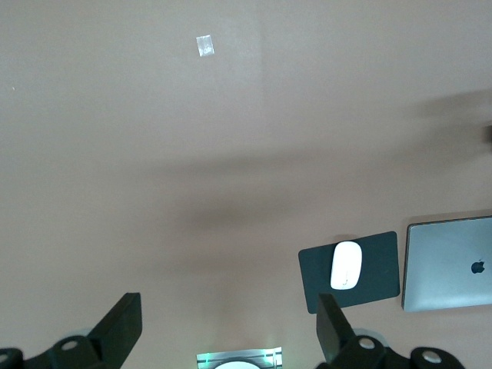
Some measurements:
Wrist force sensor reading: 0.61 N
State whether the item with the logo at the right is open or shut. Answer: shut
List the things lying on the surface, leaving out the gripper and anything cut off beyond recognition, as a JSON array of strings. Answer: ["silver laptop", "white mouse", "dark mouse pad", "small pale square patch"]
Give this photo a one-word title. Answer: Workspace
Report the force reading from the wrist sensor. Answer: 0.61 N
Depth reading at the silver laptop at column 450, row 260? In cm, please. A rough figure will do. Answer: 63 cm
